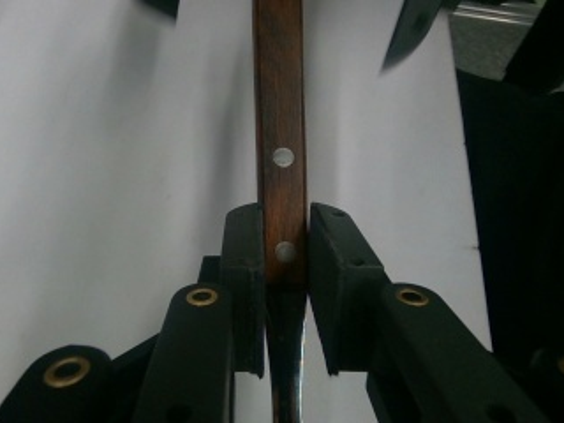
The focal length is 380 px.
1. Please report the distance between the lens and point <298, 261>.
approximately 9.3 cm
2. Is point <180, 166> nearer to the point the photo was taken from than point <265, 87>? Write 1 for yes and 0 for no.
0
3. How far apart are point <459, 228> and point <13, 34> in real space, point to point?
approximately 22.9 cm
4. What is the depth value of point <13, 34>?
approximately 17.7 cm
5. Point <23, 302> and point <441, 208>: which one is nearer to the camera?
point <23, 302>
